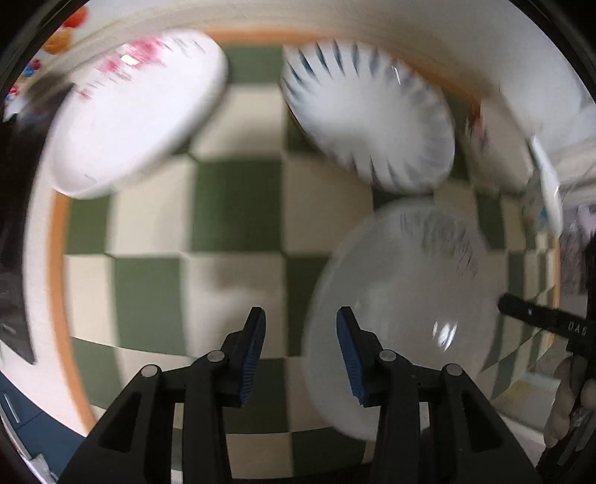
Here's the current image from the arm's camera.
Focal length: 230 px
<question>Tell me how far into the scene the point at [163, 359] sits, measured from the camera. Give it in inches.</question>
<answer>6.9</answer>
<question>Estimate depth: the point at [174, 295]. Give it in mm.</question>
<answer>184</answer>
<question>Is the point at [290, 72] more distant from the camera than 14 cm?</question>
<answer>Yes</answer>
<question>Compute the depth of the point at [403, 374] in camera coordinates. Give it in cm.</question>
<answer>6.1</answer>
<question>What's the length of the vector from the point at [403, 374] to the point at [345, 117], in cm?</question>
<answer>24.9</answer>
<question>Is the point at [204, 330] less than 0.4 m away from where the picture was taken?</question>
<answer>Yes</answer>
